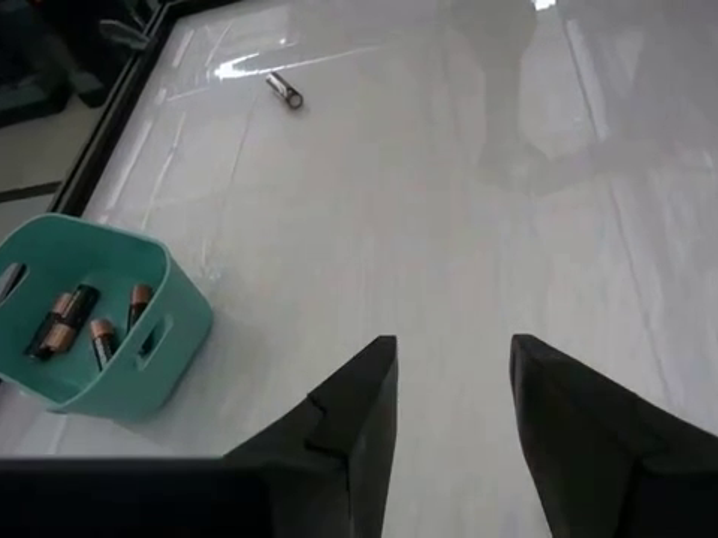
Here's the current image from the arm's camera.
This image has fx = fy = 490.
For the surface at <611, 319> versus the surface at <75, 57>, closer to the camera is the surface at <611, 319>.
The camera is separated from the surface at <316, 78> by four hundred forty-six millimetres.
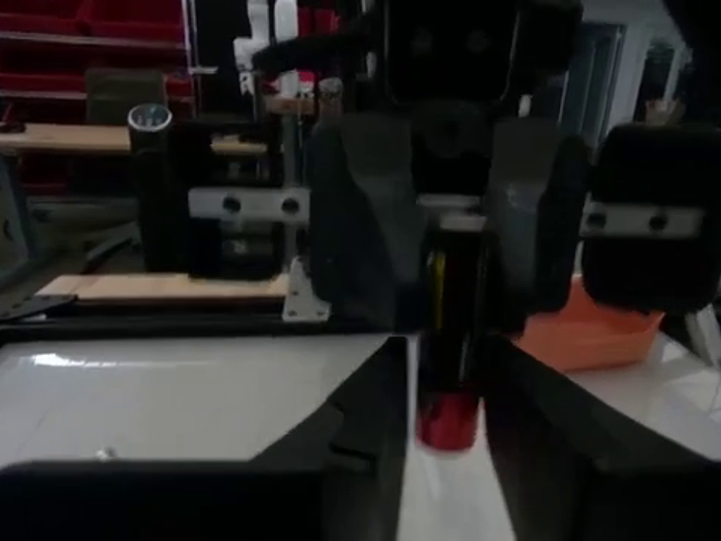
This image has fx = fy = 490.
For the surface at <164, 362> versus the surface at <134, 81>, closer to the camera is the surface at <164, 362>.
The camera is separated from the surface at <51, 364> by four hundred eighty-four millimetres.
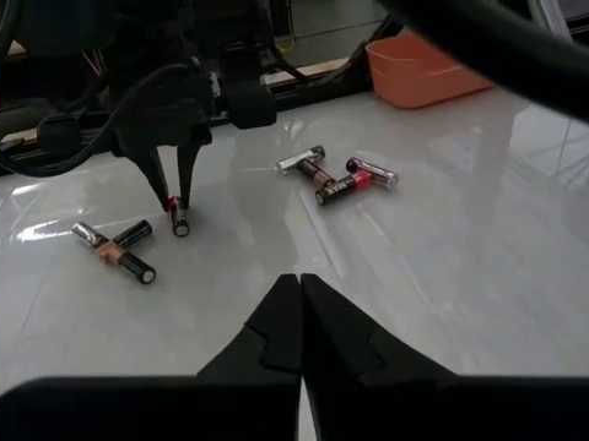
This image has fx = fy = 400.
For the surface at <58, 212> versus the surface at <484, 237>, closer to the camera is the surface at <484, 237>.
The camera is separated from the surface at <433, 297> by two hundred fifty millimetres.
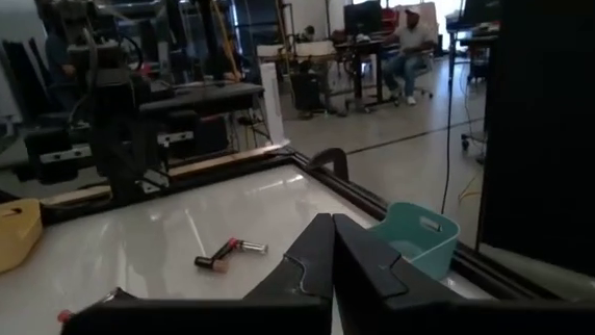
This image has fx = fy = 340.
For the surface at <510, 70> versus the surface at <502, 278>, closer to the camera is the surface at <502, 278>.
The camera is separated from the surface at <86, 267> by four hundred eighty-six millimetres.
